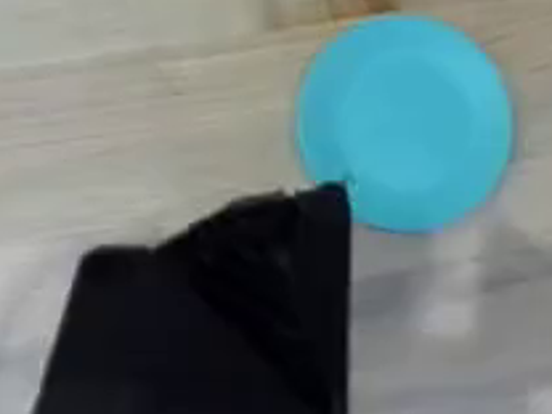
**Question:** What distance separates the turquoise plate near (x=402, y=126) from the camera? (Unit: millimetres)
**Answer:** 506 millimetres

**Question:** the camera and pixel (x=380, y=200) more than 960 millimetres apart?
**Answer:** no

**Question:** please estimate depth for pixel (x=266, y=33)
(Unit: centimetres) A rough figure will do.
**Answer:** 51 centimetres

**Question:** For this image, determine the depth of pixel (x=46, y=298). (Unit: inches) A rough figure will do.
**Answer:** 20 inches

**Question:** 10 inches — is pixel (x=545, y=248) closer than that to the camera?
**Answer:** no

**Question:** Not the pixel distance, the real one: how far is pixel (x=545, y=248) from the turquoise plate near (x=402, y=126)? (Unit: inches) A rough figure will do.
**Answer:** 4 inches

